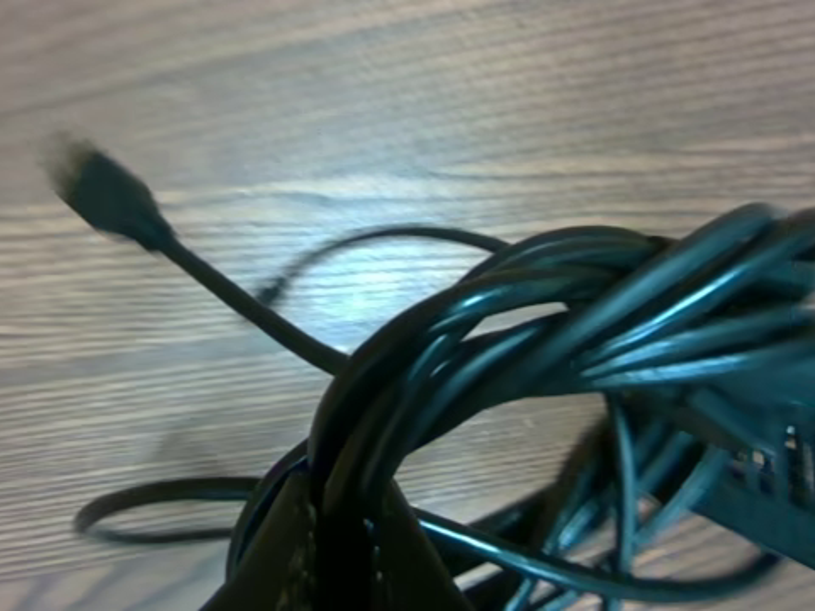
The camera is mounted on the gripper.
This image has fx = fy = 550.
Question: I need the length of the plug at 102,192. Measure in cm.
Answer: Approximately 6.8 cm.

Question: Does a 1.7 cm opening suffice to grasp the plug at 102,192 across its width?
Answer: No.

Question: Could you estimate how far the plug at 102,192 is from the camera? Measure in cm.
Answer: Approximately 25.7 cm.

